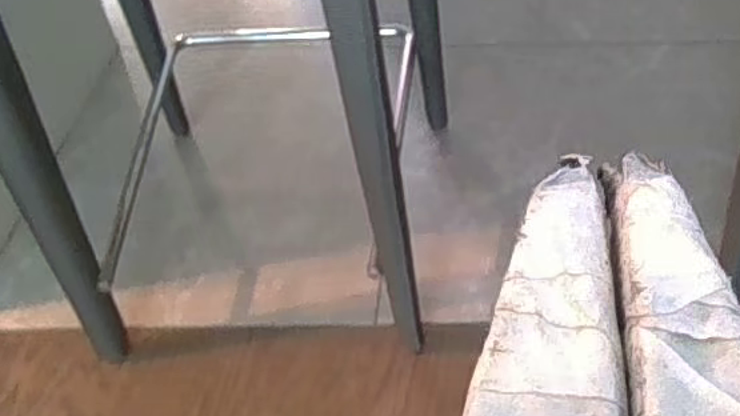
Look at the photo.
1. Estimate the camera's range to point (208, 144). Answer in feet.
About 4.4 feet
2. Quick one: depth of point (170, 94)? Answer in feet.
About 4.3 feet
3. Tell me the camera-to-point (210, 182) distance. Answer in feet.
About 4.2 feet
